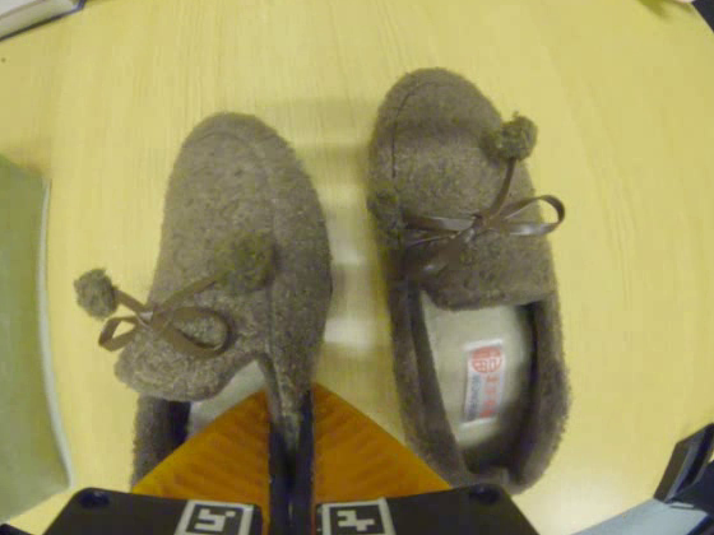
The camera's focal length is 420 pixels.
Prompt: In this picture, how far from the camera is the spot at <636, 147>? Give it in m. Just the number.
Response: 0.262

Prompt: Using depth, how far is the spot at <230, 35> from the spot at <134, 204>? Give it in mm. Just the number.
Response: 161

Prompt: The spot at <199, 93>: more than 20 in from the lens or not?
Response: No

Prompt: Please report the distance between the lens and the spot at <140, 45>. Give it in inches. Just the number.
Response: 9.7

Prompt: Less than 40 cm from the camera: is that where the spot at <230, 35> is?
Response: Yes

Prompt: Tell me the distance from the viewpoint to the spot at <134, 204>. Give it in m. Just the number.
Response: 0.234

